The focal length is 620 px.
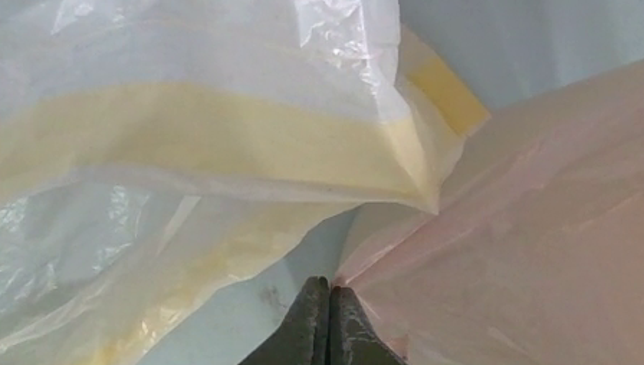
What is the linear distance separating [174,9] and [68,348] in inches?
7.83

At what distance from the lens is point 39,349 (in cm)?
25.2

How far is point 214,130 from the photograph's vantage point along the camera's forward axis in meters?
0.13

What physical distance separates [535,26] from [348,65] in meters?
0.34

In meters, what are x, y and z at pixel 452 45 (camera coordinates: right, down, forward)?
(0.079, -0.083, 0.379)

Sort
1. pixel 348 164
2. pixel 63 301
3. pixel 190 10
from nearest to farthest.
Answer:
pixel 190 10 < pixel 348 164 < pixel 63 301

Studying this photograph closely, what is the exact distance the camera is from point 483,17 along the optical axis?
0.39 meters

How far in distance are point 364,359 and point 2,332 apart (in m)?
0.21

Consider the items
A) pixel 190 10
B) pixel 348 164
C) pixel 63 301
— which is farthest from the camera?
pixel 63 301

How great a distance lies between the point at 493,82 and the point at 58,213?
0.27m

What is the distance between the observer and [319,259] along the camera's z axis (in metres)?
0.32

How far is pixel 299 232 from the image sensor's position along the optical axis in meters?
0.23

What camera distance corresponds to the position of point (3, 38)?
0.307 ft

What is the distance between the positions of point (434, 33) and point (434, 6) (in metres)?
0.02

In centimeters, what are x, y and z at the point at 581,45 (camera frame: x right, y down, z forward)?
(18.3, -9.6, 43.6)

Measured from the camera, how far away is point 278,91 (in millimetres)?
117

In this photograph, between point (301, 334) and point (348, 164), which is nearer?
point (301, 334)

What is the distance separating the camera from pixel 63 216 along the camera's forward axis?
10.18 inches

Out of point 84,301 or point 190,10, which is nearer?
point 190,10

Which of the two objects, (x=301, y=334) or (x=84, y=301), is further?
(x=84, y=301)

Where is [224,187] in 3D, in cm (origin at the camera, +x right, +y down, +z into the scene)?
(-2.2, 0.1, 14.0)

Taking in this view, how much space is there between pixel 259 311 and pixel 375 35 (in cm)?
21.8

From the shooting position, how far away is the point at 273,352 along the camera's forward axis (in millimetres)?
97
